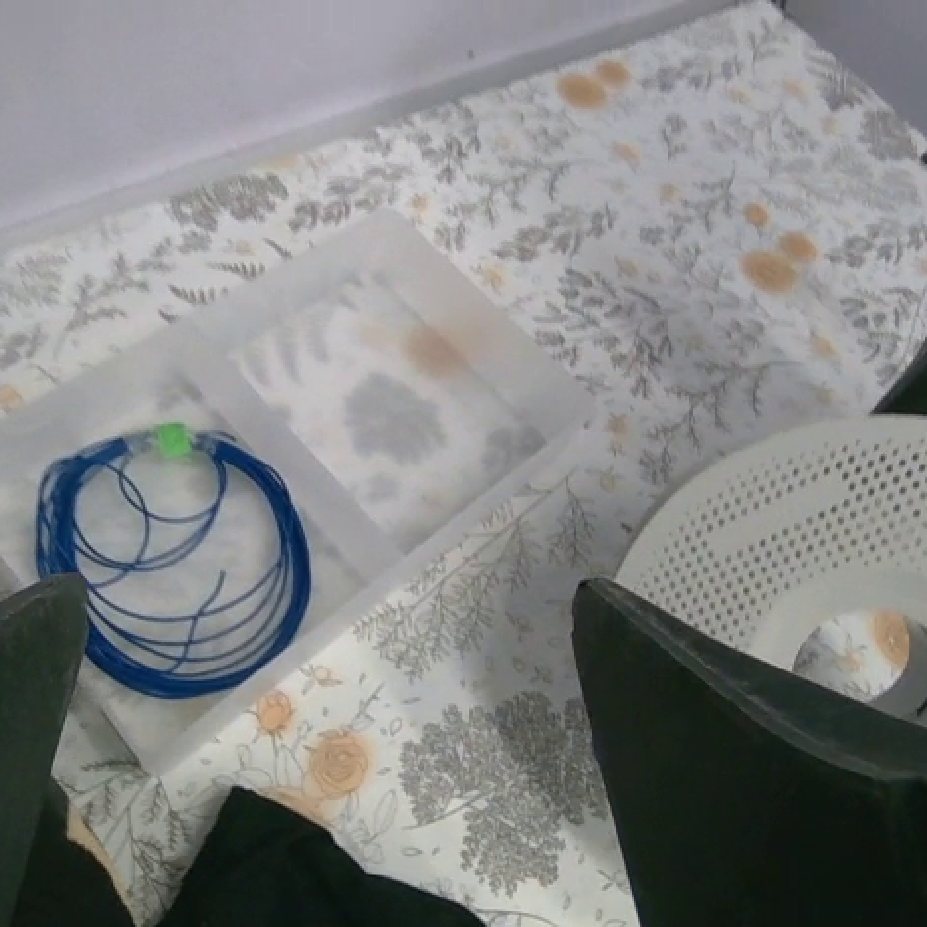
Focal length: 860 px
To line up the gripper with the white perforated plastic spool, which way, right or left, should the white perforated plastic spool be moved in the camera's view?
Left.
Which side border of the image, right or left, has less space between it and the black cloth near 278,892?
Left.
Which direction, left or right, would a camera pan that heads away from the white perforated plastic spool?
Left.
